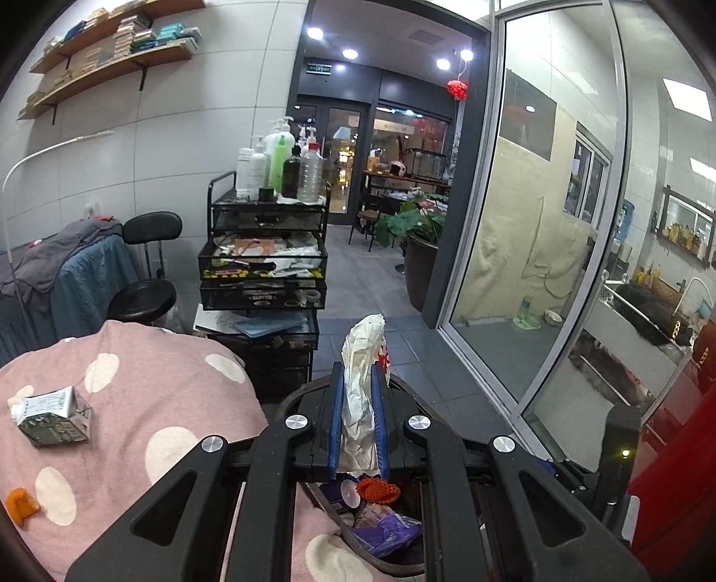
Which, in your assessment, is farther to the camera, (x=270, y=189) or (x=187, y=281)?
(x=187, y=281)

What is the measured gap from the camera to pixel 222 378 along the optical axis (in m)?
0.32

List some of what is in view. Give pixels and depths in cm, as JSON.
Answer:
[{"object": "crumpled plastic bag", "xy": [360, 394], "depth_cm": 10.6}, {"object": "pink blanket", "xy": [147, 403], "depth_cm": 21.7}]

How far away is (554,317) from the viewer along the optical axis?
1.96 metres

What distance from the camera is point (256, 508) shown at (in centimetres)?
4.5

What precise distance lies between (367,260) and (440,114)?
3.07 m

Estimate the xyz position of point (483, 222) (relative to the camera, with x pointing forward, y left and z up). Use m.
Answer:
(1.416, -0.714, 0.449)

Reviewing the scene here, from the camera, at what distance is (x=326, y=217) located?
0.76m

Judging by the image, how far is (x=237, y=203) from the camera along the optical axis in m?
0.67

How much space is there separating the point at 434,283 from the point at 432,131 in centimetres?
362.6

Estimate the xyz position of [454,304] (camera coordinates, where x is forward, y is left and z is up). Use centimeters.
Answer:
(162.5, -58.8, -2.1)

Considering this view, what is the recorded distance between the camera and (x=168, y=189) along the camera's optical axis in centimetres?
94.8

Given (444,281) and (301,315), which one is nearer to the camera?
(301,315)

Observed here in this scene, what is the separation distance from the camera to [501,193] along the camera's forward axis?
1.35 metres

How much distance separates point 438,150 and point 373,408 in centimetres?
495.6

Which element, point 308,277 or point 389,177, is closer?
point 308,277

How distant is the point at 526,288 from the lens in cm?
179.8

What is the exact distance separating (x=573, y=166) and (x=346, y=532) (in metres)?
2.48
